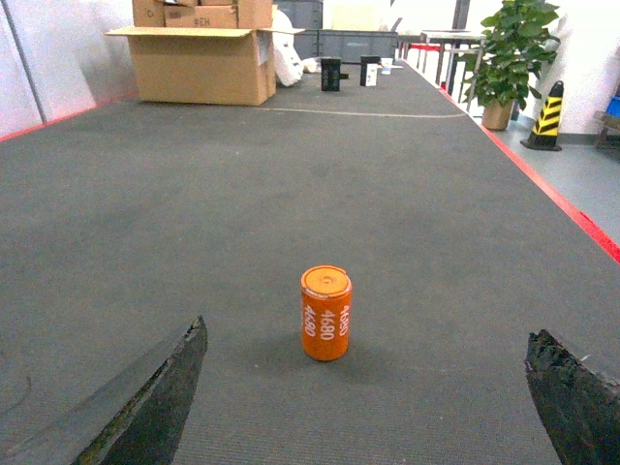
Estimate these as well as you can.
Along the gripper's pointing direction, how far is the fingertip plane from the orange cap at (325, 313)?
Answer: roughly 182 mm
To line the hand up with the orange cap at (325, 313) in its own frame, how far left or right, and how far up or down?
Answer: left 3 mm / down 155 mm
